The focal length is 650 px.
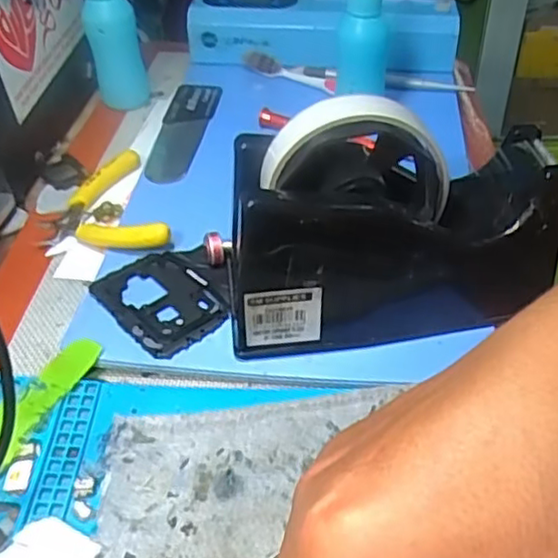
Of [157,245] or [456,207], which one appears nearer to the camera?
[456,207]

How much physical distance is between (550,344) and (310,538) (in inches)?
3.40

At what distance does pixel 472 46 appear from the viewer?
111.1 centimetres

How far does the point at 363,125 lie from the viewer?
0.263 m

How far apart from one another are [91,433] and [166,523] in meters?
0.052

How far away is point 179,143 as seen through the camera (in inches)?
17.24

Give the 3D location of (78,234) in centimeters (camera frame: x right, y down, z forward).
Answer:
(-11.3, -2.6, 37.8)

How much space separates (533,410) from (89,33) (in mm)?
395

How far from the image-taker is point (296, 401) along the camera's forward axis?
293mm

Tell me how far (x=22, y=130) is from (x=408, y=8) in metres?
0.297

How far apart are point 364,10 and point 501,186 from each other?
0.532 feet

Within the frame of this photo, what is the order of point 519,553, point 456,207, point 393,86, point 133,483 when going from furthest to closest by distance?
point 393,86 > point 456,207 > point 133,483 > point 519,553

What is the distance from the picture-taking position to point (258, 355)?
0.309m

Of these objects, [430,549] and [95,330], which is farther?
[95,330]

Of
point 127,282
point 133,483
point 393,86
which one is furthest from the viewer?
point 393,86

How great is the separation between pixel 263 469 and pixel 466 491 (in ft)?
0.401

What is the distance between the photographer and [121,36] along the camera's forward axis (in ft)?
1.471

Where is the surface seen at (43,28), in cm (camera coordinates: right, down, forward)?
(-15.0, -16.0, 42.0)

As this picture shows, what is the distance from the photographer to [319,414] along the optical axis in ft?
0.947

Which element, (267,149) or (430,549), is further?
(267,149)

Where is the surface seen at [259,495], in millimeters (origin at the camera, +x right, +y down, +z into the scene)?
(-8, 87, 269)

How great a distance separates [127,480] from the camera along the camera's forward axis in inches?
10.74

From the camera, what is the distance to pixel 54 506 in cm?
26.8
